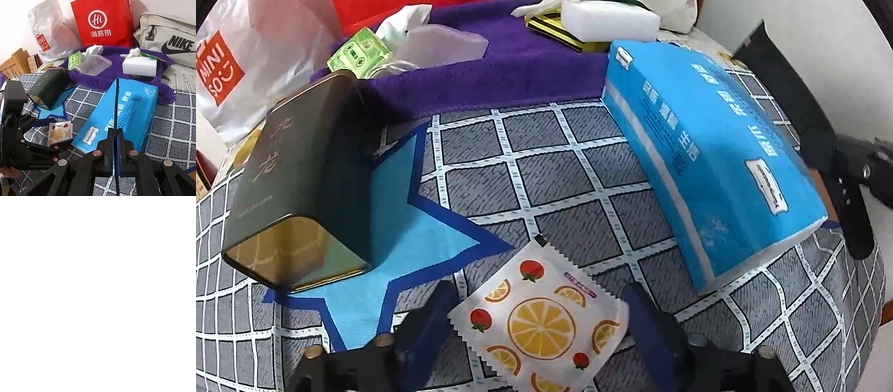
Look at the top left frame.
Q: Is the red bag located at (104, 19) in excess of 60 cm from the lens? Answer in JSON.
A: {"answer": false}
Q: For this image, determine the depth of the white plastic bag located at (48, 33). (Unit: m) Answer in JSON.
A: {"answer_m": 0.396}
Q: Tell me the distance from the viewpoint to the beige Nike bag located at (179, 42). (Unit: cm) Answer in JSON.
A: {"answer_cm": 25.2}
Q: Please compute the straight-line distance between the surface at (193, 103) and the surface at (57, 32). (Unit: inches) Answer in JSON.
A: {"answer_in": 21.9}
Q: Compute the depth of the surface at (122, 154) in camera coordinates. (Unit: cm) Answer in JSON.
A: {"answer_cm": 7.4}
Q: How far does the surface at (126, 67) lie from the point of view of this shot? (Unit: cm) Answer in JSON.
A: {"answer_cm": 24.9}
